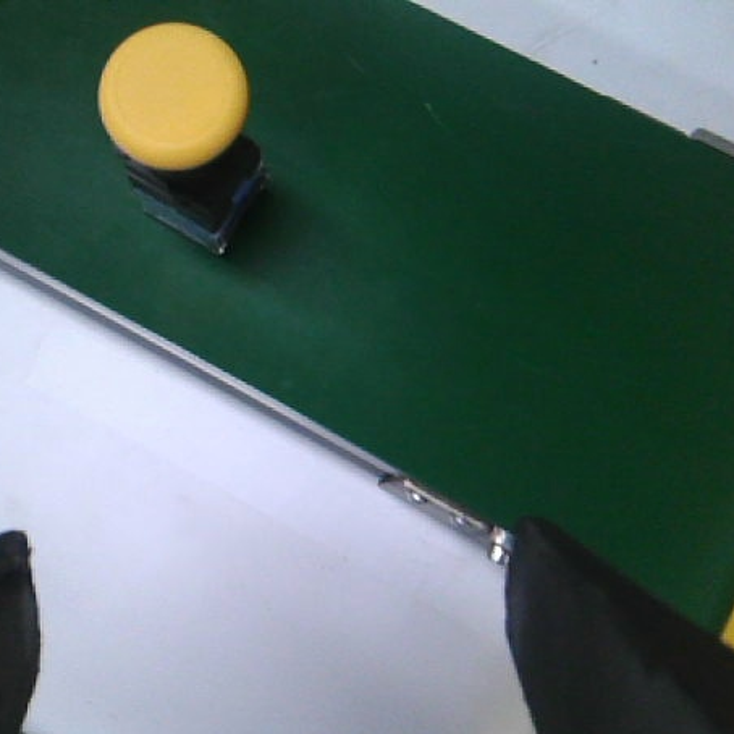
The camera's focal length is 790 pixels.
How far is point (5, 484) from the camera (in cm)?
33.1
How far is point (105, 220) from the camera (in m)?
0.274
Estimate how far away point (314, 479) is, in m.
0.328
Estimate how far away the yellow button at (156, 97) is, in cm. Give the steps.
True size: about 3.7 cm
Endpoints: (99, 97), (248, 97)
Apparent size = 248 - 99 = 149 px
Depth = focal length * true size / apparent size = 790 * 3.7 / 149 = 19.6 cm
